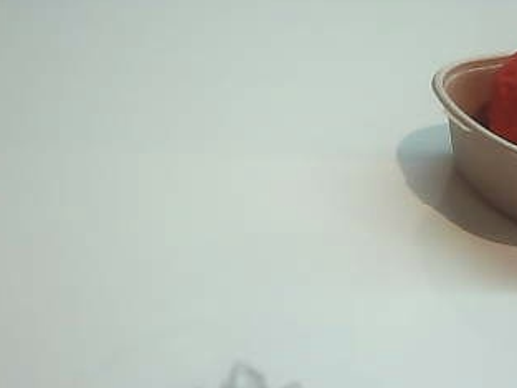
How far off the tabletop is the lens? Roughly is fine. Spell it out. Two hundred twenty-four millimetres
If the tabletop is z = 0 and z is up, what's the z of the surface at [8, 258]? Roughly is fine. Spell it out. Zero millimetres
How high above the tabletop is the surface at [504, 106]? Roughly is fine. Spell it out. Forty-seven millimetres
